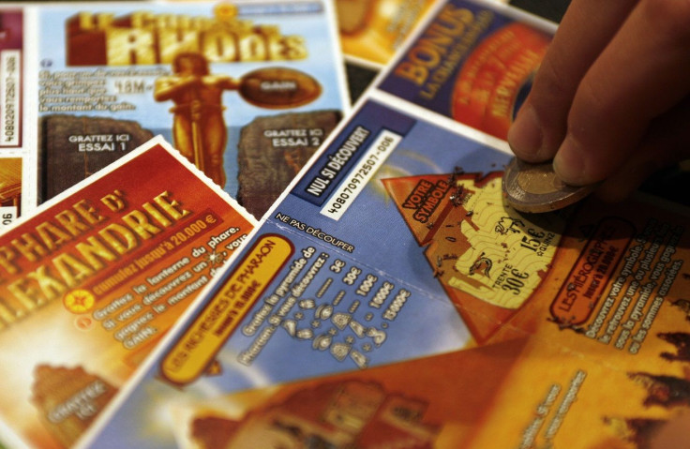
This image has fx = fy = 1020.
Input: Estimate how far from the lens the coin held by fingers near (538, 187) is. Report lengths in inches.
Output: 11.7 in
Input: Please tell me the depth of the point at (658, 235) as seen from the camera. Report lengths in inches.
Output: 12.1 in
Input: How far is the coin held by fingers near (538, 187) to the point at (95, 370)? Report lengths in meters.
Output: 0.135 m
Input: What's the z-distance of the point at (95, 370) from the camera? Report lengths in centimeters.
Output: 27.3 cm
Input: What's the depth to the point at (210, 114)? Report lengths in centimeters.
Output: 33.2 cm
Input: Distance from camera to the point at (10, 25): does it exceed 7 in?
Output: yep
